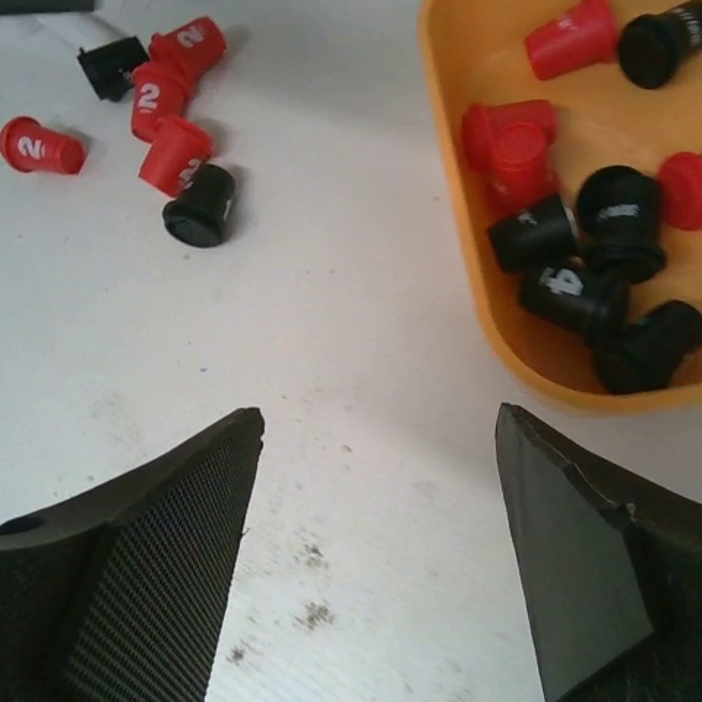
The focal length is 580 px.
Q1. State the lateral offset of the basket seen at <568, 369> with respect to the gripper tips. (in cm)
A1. 9 cm right

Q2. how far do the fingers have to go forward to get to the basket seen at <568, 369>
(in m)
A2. approx. 0.08 m

